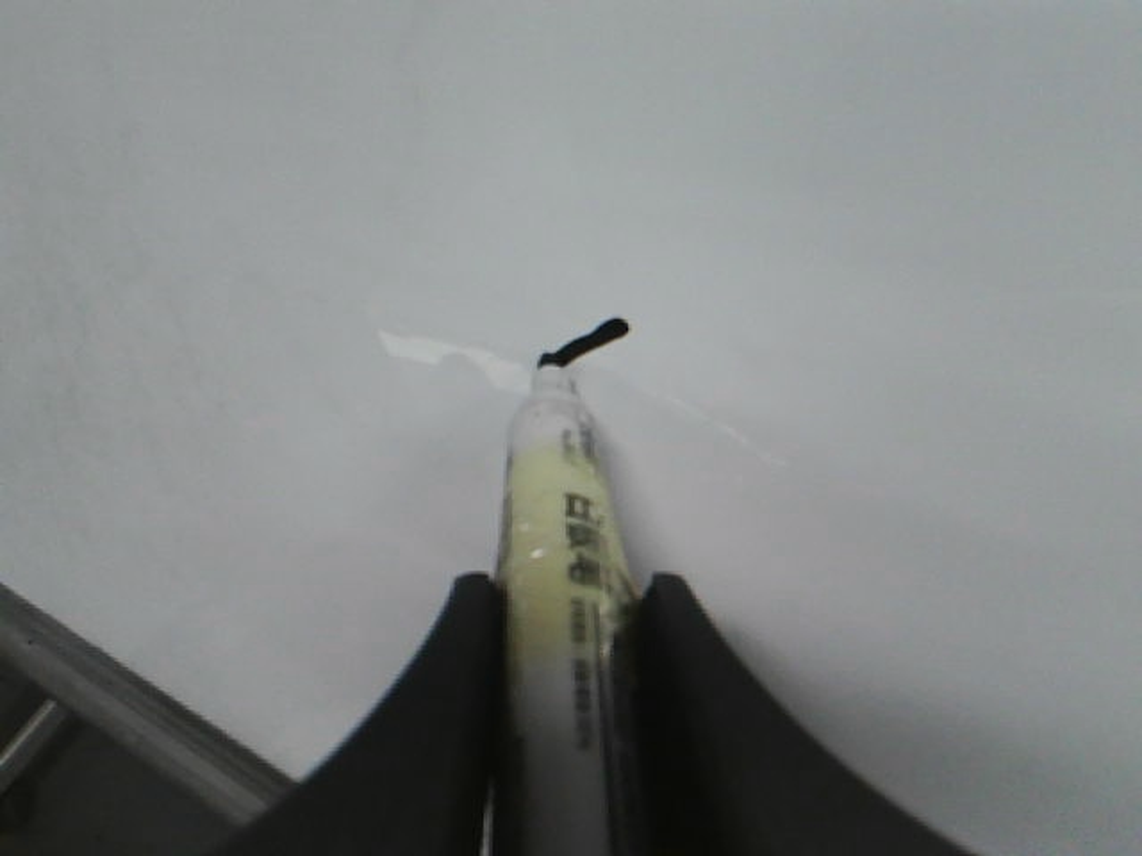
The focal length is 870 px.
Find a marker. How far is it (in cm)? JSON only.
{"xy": [564, 798], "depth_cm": 8.4}
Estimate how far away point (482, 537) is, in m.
0.180
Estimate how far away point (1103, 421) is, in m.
0.127
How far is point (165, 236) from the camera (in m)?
0.215
